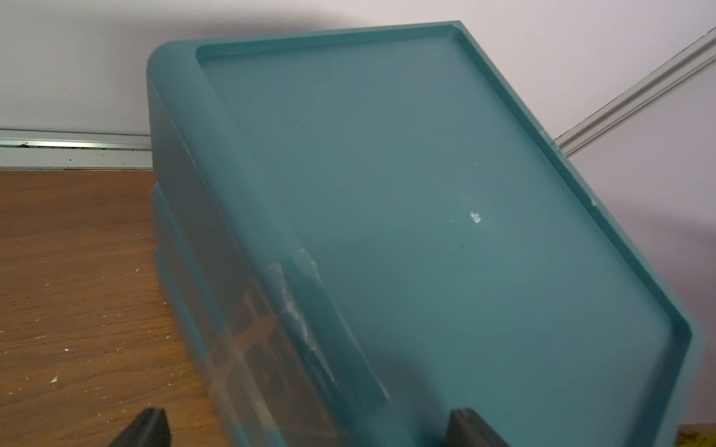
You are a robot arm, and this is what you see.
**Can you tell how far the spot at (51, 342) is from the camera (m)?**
~0.226 m

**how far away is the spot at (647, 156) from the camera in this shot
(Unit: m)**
~0.563 m

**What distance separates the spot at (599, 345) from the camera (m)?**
~0.154 m

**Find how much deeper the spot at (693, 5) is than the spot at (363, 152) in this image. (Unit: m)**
~0.293 m

